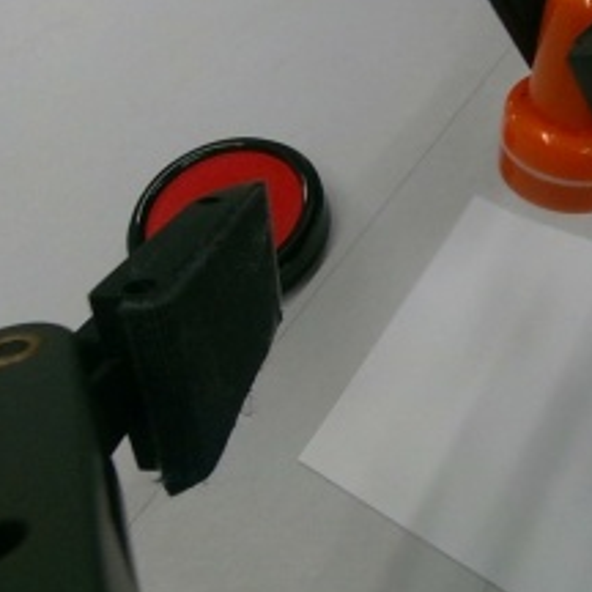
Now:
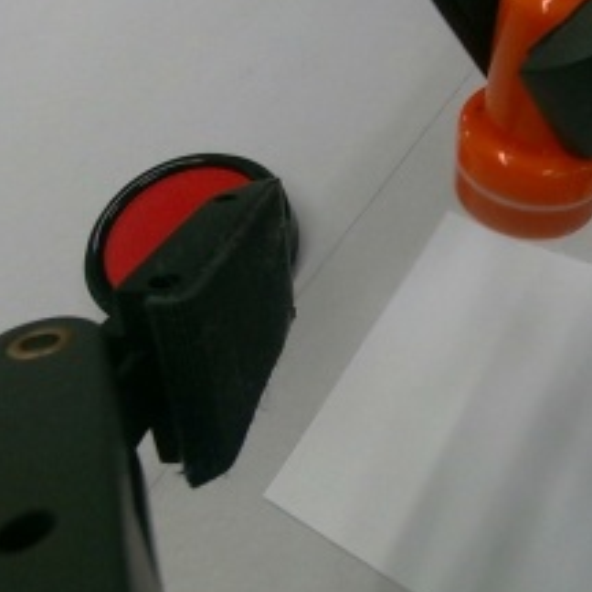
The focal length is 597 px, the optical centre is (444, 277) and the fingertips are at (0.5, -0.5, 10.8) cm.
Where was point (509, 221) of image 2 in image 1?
[550, 195]
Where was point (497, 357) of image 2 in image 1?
[520, 335]
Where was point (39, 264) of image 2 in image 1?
[77, 243]
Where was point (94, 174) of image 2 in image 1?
[130, 156]
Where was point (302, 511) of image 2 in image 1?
[334, 474]
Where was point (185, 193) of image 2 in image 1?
[224, 174]
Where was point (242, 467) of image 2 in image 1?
[271, 436]
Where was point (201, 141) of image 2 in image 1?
[238, 125]
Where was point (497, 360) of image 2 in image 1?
[520, 338]
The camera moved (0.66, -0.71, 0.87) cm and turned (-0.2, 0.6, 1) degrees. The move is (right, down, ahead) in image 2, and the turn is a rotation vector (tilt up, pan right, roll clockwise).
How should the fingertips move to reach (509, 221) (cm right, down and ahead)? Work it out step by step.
Match in image 1: (550, 195)
Lens distortion: small
Without the rotation = (550, 195) rotated by (0.2, -0.6, -1) degrees = (542, 191)
Shift in x = 542 - 509 = 33 px
Pixels from centre = 542 - 444 = 98 px
Depth = (focal length × move right - pixels from centre × move ahead) / shift = (597 × 0.66 - 98 × 0.87) / 33 = (394.02 - 85.26) / 33 = 308.76 / 33 = 9.4 cm
Right of the camera = (x - centre x) × depth / focal length = (509 - 444) × 9.4 / 597 = 1.0 cm
Down from the camera = (y - centre y) × depth / focal length = (221 - 277) × 9.4 / 597 = -0.9 cm
From the fingertips = (right, down, depth) - fingertips = (1.0, -0.9, 9.4) - (0.5, -0.5, 10.8) = (0.5, -0.4, -1.4) cm
Would closing now pinch that exact spot? yes
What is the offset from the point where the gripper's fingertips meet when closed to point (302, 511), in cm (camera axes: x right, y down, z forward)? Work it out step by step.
Match in image 1: (334, 474)
Lens distortion: small
Without the rotation = (334, 474) rotated by (0.2, -0.6, -1) degrees = (331, 474)
Shift in y = 474 - 511 = -37 px
Pixels from centre = 474 - 277 = 197 px
Depth = (focal length × move down - pixels from centre × move ahead) / shift = (597 × (-0.71) - 197 × 0.87) / (-37) = (-423.87 - 171.39) / (-37) = -595.26 / (-37) = 16.1 cm
Right of the camera = (x - centre x) × depth / focal length = (302 - 444) × 16.1 / 597 = -3.8 cm
Down from the camera = (y - centre y) × depth / focal length = (511 - 277) × 16.1 / 597 = 6.3 cm
From the fingertips = (right, down, depth) - fingertips = (-3.8, 6.3, 16.1) - (0.5, -0.5, 10.8) = (-4.3, 6.8, 5.3) cm
Would closing now pinch that exact spot? no
